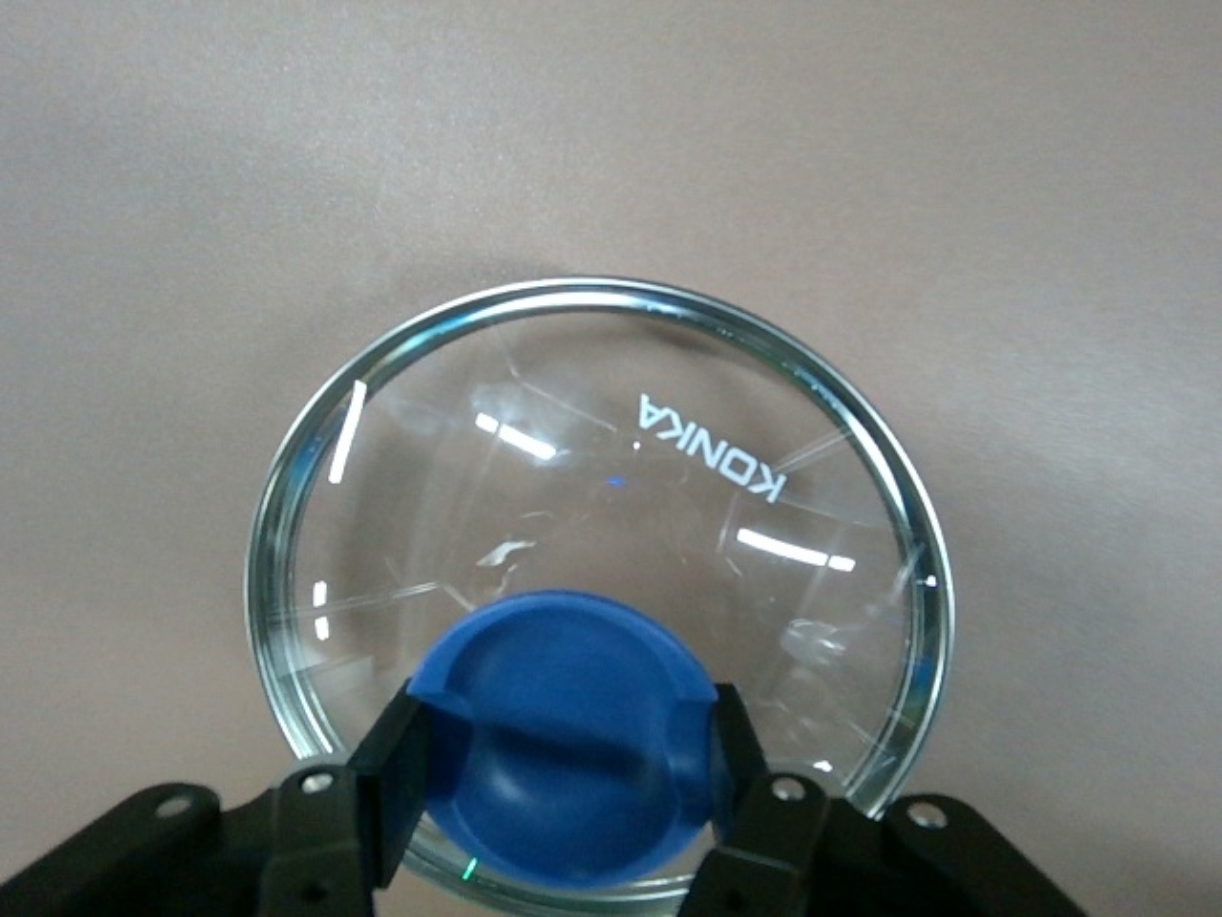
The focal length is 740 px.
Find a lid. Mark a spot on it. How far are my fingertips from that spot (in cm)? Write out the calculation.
Where the fingertips would meet: pixel (570, 746), depth ≈ 16.4 cm
Lid: pixel (631, 444), depth ≈ 20.0 cm
Forward = object depth − fingertip depth = 20.0 − 16.4 = 3.6 cm
Right of the fingertips ≈ 1.4 cm
Down from the fingertips ≈ -6.8 cm
Straight-line distance = √(forward² + right² + down²) = √(3.6² + 1.4² + (-6.8)²) = 7.8 cm
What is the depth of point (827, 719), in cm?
20.4
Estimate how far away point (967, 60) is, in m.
0.191
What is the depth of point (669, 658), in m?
0.141
